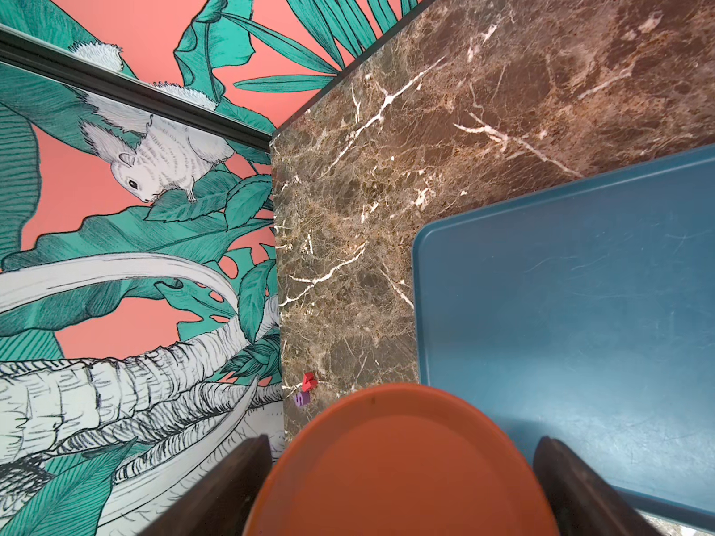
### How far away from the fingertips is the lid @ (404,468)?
The fingertips are 0.019 meters from the lid @ (404,468).

